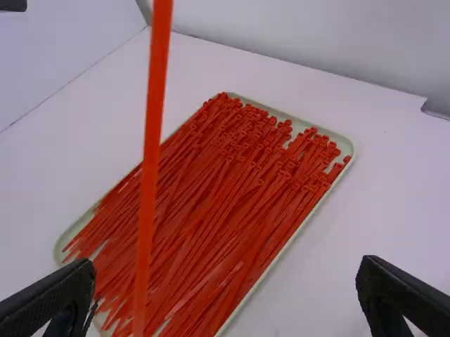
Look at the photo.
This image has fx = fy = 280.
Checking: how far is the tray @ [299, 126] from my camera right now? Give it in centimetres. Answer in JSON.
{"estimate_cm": 41.1}
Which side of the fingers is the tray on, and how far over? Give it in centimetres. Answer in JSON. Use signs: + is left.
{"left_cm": -10.7}
